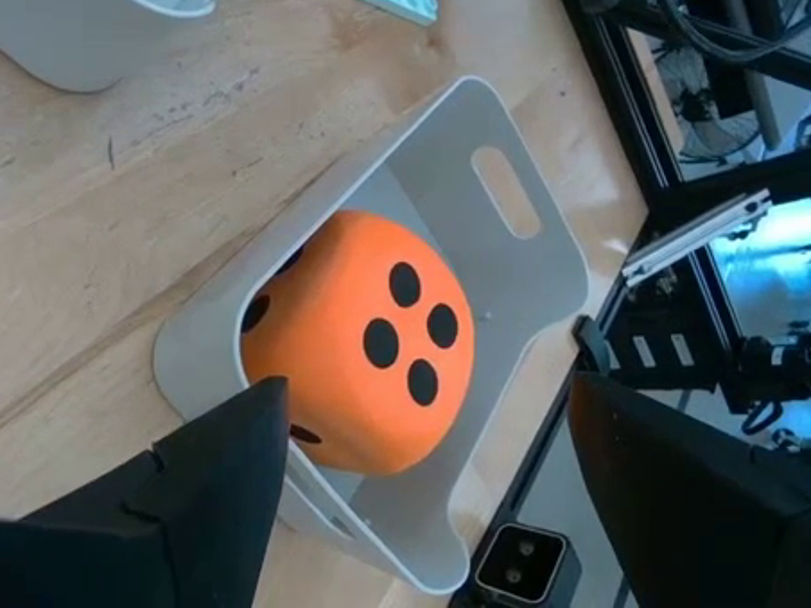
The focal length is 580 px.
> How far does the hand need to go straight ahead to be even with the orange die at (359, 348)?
0.077 m
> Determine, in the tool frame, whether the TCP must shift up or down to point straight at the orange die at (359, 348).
down
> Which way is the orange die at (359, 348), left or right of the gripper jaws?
left
